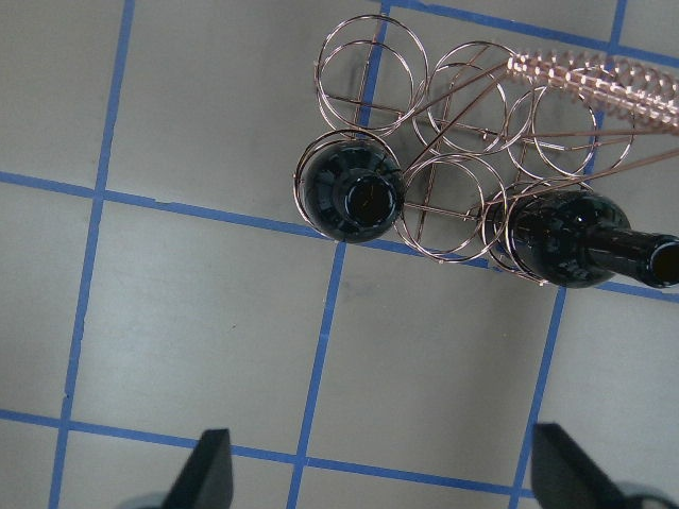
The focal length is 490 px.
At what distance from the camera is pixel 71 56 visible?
0.469 metres

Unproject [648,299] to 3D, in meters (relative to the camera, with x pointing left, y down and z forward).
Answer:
(-0.328, 0.047, 0.516)

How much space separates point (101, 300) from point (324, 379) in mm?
238

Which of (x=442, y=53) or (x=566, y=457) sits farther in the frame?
(x=442, y=53)

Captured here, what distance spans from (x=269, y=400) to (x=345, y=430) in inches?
3.40

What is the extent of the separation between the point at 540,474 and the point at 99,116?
48.6 centimetres

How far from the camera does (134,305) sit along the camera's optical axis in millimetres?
494

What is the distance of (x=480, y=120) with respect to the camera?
1.612ft

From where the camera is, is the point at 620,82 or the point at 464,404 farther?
the point at 464,404

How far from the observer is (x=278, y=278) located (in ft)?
1.631

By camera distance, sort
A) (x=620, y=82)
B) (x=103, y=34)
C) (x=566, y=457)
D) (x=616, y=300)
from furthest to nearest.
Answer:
1. (x=616, y=300)
2. (x=103, y=34)
3. (x=620, y=82)
4. (x=566, y=457)

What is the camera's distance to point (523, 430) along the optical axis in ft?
1.716

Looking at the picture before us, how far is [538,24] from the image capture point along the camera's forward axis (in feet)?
1.589

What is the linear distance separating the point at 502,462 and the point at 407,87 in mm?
406

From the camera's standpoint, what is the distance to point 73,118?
47.5 centimetres

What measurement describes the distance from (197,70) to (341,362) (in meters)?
0.324

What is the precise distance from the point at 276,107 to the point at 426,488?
0.425 m

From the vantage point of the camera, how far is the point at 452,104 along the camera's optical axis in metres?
0.489

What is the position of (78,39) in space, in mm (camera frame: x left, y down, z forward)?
(250, -205, 468)

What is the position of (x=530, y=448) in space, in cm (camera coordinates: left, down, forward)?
(-20.6, 20.9, 52.6)

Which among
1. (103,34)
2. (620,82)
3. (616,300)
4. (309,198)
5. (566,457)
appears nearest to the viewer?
(566,457)

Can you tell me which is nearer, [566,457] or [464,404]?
[566,457]

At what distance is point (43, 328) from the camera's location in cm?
49.2
